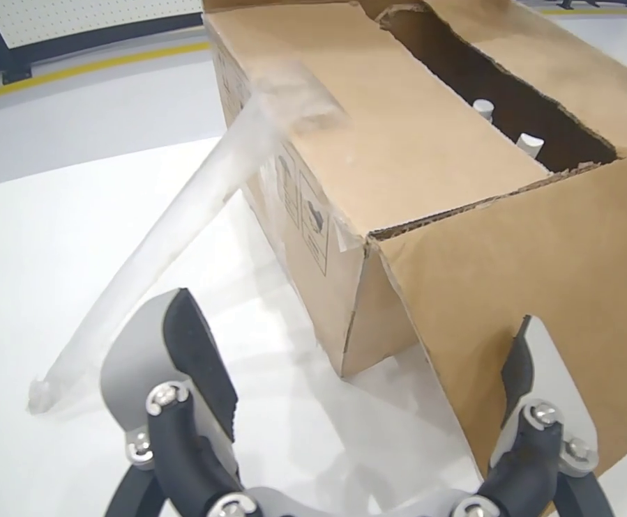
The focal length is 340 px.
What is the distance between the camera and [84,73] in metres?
1.87

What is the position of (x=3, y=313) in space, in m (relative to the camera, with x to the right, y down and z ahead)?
(-0.262, 0.046, 0.291)

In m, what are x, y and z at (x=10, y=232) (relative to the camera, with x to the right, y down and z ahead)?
(-0.298, -0.025, 0.348)

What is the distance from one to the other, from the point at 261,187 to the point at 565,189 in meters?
0.20

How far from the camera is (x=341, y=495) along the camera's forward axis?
0.20 meters

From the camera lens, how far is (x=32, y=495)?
0.675 feet

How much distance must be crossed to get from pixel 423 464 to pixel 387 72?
0.26 meters

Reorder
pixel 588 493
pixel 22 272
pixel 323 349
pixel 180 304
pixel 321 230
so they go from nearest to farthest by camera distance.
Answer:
pixel 588 493 < pixel 180 304 < pixel 321 230 < pixel 323 349 < pixel 22 272

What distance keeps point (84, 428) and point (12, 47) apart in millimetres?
2361

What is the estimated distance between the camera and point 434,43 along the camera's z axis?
331mm

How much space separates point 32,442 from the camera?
0.23m

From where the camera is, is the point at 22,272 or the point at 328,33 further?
the point at 22,272

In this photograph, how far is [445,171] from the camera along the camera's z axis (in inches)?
6.21

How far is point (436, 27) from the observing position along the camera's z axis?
319 millimetres

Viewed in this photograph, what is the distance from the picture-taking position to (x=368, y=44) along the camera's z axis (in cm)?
23.8

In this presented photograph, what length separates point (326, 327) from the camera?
22.6cm

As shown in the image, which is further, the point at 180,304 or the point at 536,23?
the point at 536,23

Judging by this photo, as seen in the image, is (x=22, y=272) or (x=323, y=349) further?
(x=22, y=272)

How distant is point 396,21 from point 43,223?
1.276 feet

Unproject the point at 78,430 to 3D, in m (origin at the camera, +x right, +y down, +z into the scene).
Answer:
(-0.167, 0.121, 0.231)

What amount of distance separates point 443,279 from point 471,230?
0.03m

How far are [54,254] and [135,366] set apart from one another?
0.32 metres

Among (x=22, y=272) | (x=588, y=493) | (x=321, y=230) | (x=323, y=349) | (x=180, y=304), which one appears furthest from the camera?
(x=22, y=272)
